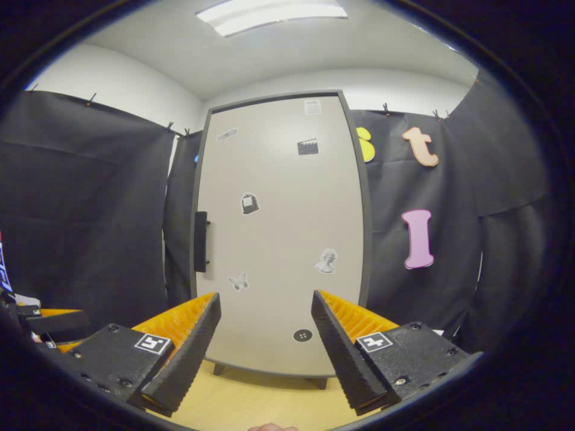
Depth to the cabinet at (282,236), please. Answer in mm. ~367 millimetres.
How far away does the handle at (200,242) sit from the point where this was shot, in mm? ~388 millimetres.
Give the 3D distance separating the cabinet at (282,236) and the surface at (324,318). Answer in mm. ~261 millimetres.
